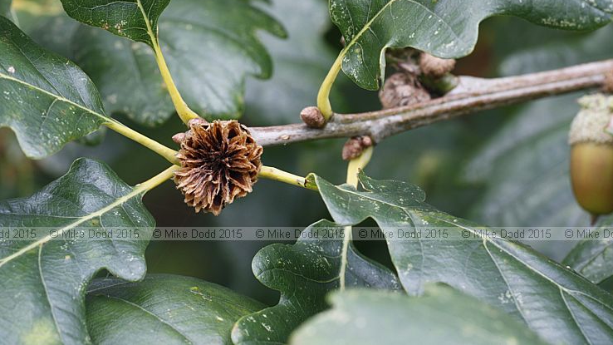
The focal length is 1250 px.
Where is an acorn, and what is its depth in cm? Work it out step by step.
Position in the image: (604, 153)
Edge pixels: (597, 214), (607, 95)
Apparent size = sqrt((607 - 597)^2 + (214 - 95)^2) = 119 px
Physical size: about 2.8 cm
Distance from the camera = focal length * physical size / apparent size = 1250 * 2.8 / 119 = 29.4 cm
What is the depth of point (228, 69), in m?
0.30
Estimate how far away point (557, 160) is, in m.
0.37
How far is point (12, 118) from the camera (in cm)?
22.6
